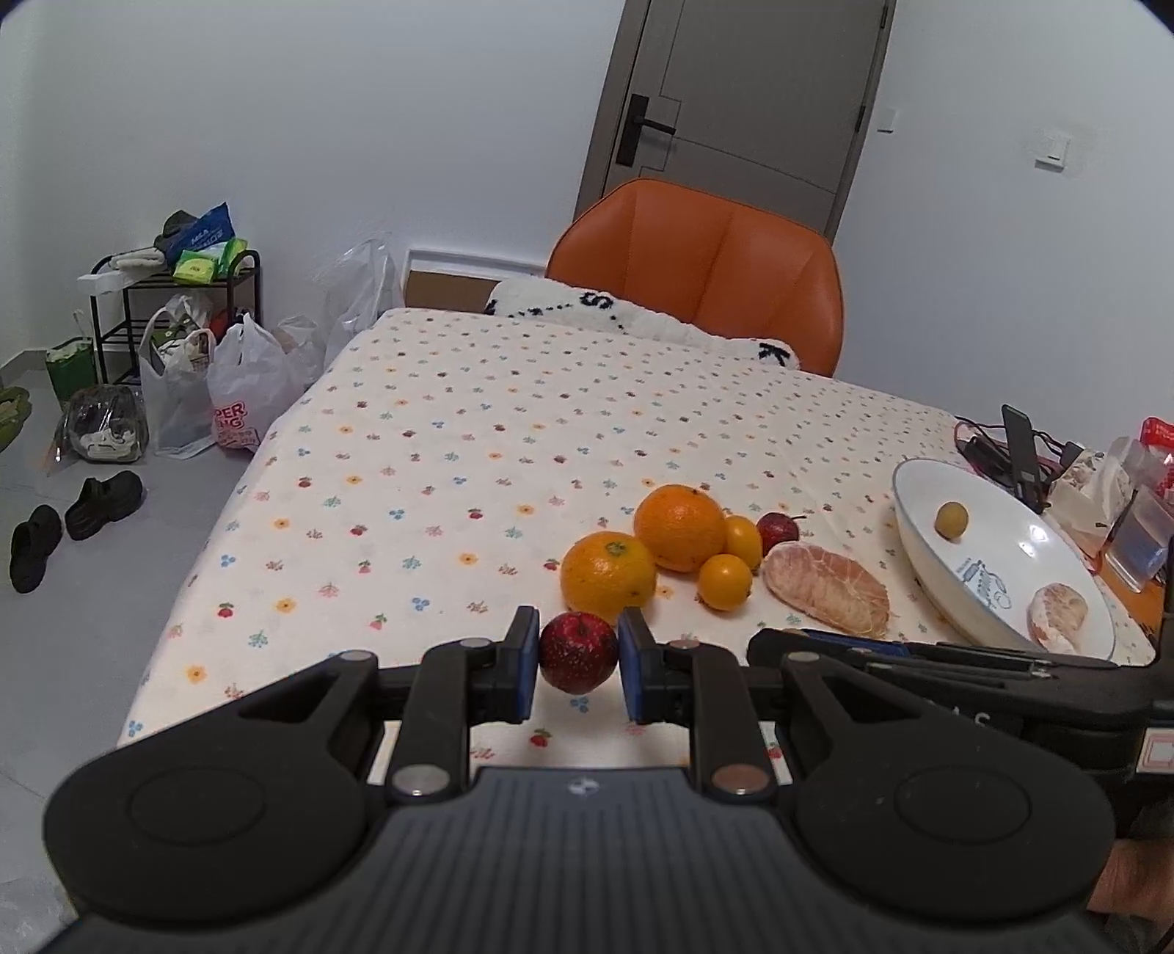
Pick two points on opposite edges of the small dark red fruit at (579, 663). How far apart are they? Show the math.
Physical size: about 2.3 cm
Edge pixels: (579, 610), (579, 695)
Apparent size = 695 - 610 = 85 px
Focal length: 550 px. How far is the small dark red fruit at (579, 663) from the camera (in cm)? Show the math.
Distance = focal length * physical size / apparent size = 550 * 2.3 / 85 = 14.9 cm
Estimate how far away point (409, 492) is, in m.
0.26
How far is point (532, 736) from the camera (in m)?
0.17
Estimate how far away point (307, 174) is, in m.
1.33
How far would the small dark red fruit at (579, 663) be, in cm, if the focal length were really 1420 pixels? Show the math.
Distance = focal length * physical size / apparent size = 1420 * 2.3 / 85 = 38.4 cm
